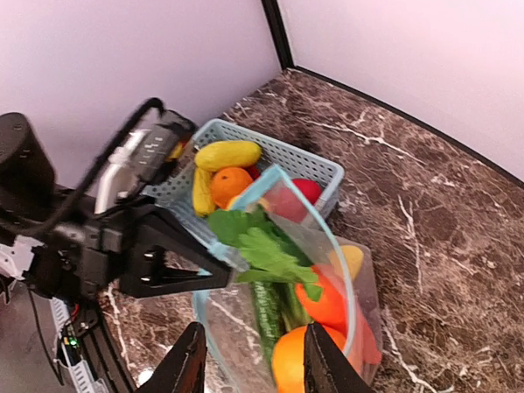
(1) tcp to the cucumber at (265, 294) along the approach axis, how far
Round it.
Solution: Estimated 12 centimeters.
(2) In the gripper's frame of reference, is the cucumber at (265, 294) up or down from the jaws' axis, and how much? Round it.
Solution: It's 10 centimeters down.
